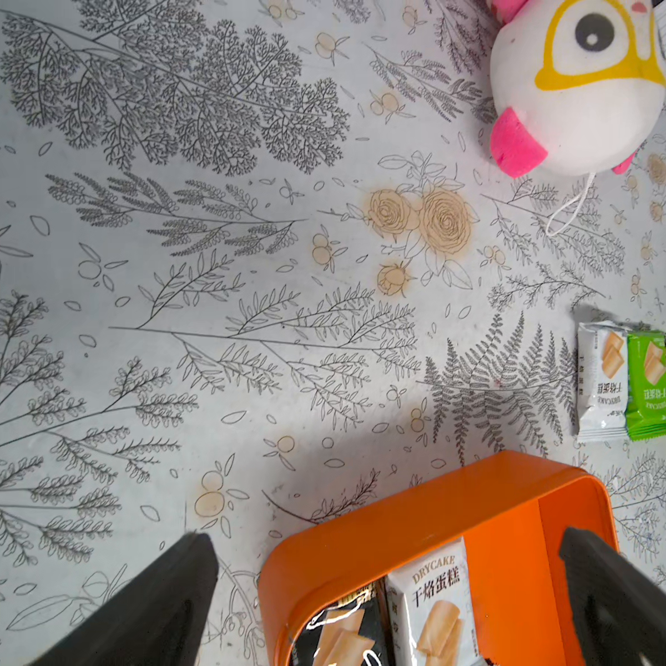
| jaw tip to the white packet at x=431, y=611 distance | 120 mm |
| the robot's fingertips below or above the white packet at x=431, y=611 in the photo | above |
